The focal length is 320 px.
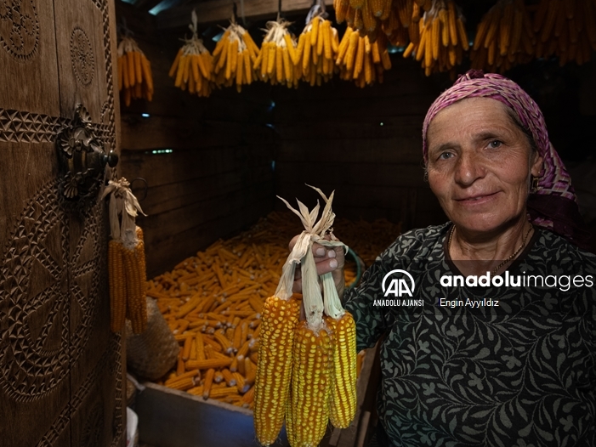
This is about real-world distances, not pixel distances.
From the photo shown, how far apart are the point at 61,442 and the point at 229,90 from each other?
16.0ft

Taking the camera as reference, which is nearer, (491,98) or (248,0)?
(491,98)

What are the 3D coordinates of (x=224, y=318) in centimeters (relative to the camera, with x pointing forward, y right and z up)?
(320, -72, -90)

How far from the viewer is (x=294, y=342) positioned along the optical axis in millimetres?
963

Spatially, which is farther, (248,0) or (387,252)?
(248,0)

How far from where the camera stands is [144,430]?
8.51ft

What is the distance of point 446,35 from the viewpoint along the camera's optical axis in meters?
2.65

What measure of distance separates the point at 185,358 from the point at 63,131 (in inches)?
84.5

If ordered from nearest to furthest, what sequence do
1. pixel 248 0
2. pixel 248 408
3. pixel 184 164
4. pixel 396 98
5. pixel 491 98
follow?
1. pixel 491 98
2. pixel 248 408
3. pixel 248 0
4. pixel 184 164
5. pixel 396 98

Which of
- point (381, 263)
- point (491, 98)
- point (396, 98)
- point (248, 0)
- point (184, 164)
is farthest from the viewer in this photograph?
point (396, 98)

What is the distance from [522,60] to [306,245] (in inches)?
129

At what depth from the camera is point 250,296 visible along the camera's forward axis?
343 cm

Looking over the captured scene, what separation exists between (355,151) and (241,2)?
2.97 m

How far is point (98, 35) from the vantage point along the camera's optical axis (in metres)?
1.49

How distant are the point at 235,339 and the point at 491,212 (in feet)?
7.81

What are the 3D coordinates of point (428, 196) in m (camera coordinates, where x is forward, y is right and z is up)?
(5.45, 2.24, 0.48)

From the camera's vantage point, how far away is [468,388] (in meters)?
1.21

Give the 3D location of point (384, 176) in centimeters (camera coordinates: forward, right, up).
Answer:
(555, 152, 85)

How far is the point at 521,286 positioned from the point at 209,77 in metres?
3.44

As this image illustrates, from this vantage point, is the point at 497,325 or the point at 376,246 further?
the point at 376,246

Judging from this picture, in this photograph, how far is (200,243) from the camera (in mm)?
4881

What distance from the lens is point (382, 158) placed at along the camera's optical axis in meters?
5.54

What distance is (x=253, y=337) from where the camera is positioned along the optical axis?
2.85 m
